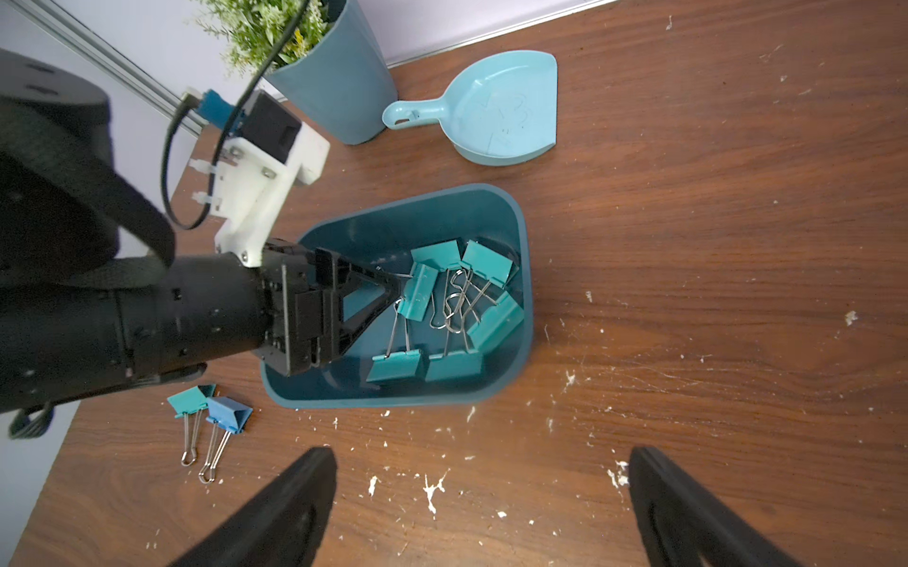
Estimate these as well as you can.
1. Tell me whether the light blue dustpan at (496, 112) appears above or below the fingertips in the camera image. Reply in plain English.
The light blue dustpan at (496, 112) appears above the fingertips in the camera image.
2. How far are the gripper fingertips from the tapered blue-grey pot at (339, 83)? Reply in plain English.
15.8 inches away.
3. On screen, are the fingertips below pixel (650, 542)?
No.
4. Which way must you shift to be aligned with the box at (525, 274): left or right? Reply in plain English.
Right, no doubt.
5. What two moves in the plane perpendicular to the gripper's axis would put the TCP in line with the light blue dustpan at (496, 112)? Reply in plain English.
The move is 1.4 inches to the right and 3.5 inches up.
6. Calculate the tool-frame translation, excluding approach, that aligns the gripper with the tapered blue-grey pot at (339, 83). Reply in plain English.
In gripper coordinates, pointing the fingers straight at the tapered blue-grey pot at (339, 83) calls for a shift of 5.7 inches to the left and 4.6 inches up.
